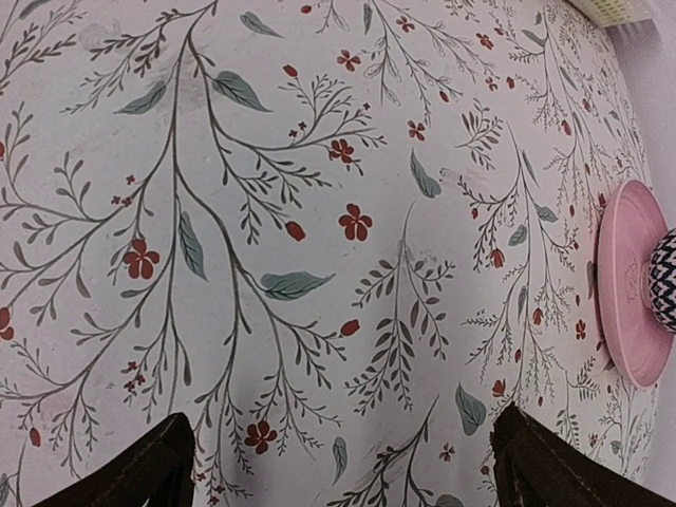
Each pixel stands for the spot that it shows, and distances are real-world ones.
### What distance separates the spot at [404, 344] from the spot at [75, 361]?
14.6 cm

### Tell me by how much the spot at [547, 193] is farther from the camera than the spot at [195, 268].
9.3 cm

### Estimate the camera's range to the spot at [527, 450].
7.2 cm

### Tell me how far into the scene the spot at [404, 344] sits, measured from the camera.
16.7 cm

